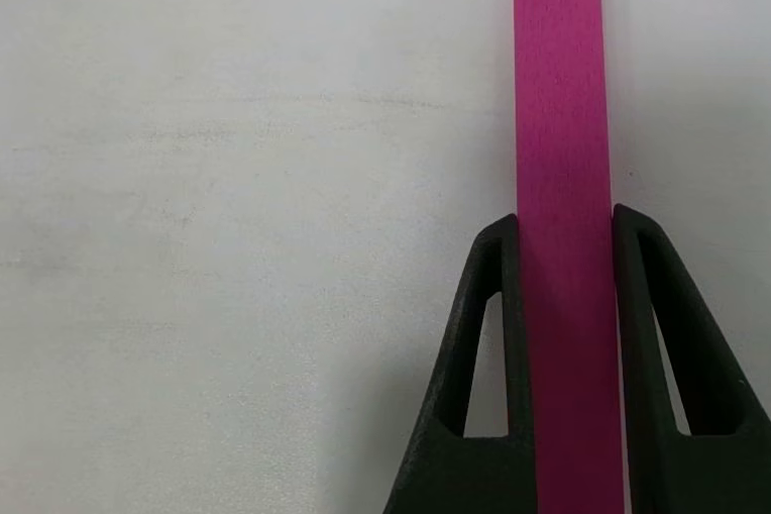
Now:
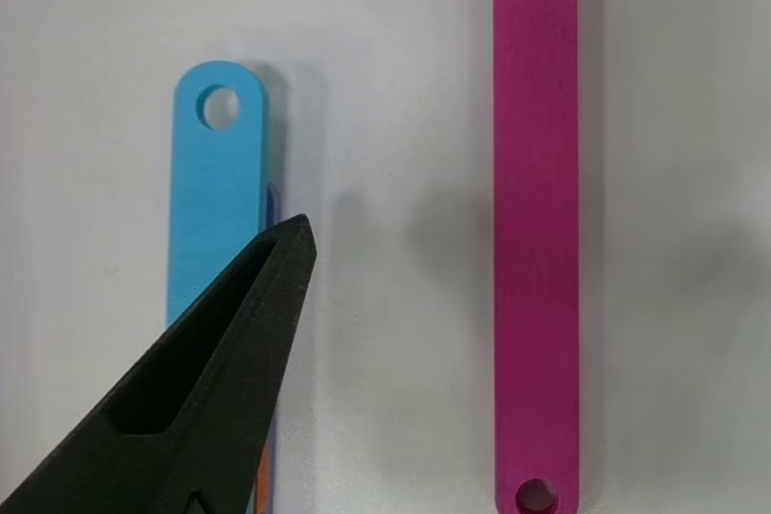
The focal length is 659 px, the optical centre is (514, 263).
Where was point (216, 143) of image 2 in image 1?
out of view
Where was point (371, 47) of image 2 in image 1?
out of view
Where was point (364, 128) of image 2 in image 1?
out of view
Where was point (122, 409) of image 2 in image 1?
on the gripper
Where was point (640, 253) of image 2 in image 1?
out of view
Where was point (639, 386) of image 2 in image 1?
out of view
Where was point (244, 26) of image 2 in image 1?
out of view
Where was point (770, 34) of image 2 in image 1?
out of view
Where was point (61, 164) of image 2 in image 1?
out of view
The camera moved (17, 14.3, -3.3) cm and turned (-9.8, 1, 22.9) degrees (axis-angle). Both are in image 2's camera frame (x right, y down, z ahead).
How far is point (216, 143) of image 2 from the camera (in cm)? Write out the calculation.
Match in image 1: out of view, so can't triangulate
Depth by eye ≈ 13.7 cm
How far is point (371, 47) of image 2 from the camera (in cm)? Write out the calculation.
Match in image 1: out of view, so can't triangulate
Depth by eye ≈ 14.8 cm
